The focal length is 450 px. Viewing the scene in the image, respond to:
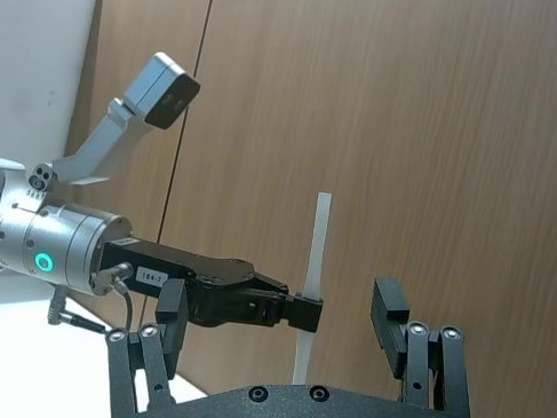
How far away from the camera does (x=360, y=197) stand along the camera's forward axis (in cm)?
51.3

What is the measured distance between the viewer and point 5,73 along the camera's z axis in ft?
2.638

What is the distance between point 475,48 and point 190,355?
530 millimetres

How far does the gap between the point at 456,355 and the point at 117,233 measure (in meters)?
0.231

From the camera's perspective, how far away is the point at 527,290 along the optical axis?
1.355 ft

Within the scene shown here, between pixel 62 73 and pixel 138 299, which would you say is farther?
pixel 62 73

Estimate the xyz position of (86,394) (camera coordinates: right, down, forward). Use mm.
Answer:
(-246, 238, 564)

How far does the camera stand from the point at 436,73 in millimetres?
474

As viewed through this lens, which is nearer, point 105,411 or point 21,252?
point 21,252

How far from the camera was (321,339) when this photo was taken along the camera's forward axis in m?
0.528

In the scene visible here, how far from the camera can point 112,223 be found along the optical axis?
0.297 metres

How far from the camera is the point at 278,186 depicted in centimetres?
58.1

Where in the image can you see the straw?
(316, 257)

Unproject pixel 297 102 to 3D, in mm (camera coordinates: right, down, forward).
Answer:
(24, -136, 574)

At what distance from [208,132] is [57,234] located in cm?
40.4

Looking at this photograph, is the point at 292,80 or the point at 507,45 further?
the point at 292,80

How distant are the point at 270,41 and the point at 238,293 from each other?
1.436 ft

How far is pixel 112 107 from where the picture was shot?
28.5cm
